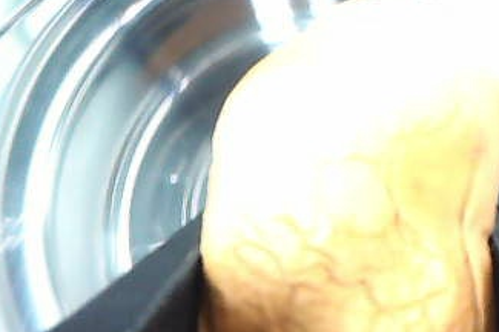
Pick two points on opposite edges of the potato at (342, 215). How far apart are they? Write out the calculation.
Real size: about 4.4 cm
Edge pixels: (205, 206), (492, 226)
Size in pixels = sqrt((492 - 205)^2 + (226 - 206)^2) = 288 px
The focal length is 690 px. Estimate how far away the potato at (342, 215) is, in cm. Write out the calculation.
Depth = focal length * real size / size in pixels = 690 * 4.4 / 288 = 10.5 cm
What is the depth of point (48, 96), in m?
0.297
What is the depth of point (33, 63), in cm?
28.8
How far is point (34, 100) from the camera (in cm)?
29.1
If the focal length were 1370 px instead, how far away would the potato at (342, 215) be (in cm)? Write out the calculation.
Depth = focal length * real size / size in pixels = 1370 * 4.4 / 288 = 20.9 cm
